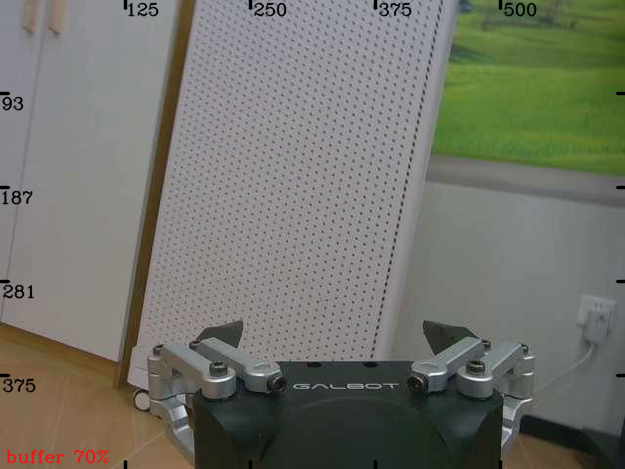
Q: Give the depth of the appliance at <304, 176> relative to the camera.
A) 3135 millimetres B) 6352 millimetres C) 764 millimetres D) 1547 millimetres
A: C
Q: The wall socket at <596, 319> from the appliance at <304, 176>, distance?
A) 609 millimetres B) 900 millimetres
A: B
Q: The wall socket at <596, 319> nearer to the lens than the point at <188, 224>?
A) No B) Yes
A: A
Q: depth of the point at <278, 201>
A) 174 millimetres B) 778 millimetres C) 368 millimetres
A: B
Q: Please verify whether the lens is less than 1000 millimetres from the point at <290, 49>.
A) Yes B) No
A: A
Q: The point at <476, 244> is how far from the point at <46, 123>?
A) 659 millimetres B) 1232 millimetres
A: B
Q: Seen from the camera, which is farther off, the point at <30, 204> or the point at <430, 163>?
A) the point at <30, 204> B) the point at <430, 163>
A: B
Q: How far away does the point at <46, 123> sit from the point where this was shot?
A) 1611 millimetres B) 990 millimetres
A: B
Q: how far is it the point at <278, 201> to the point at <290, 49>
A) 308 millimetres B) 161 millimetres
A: A
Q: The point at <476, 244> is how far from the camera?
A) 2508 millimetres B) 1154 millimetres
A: B
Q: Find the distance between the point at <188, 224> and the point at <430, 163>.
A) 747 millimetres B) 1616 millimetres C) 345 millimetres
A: A
